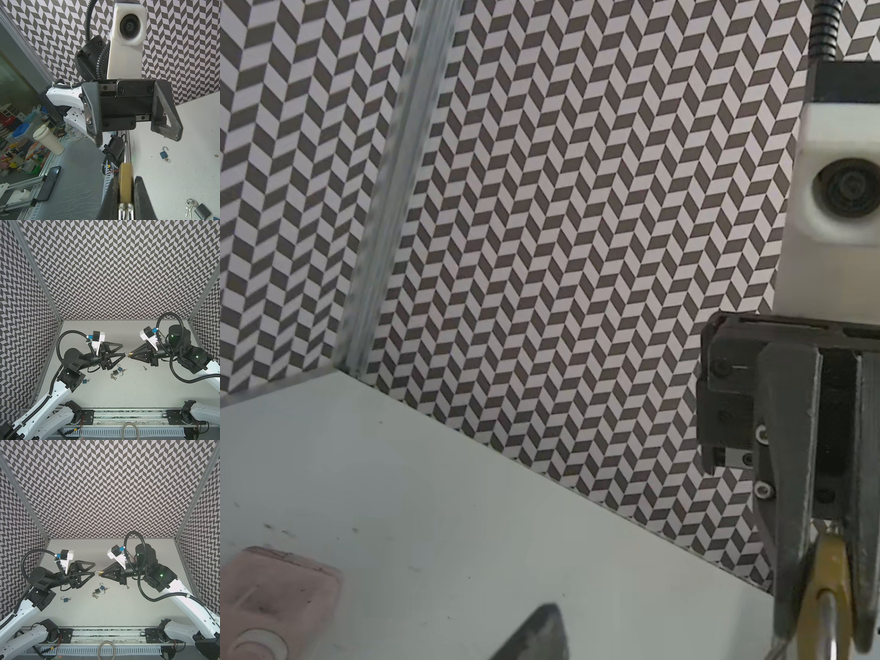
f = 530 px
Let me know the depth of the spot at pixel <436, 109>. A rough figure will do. Around 856 millimetres.
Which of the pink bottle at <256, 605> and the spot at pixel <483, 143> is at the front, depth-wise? The pink bottle at <256, 605> is in front.
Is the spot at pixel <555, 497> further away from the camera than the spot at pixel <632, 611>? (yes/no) Yes.
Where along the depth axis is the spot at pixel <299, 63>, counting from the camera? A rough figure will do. Close to 712 millimetres.
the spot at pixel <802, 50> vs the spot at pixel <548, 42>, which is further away The spot at pixel <548, 42>, I'd say.
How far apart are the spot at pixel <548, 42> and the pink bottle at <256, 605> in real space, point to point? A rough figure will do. ~645 millimetres
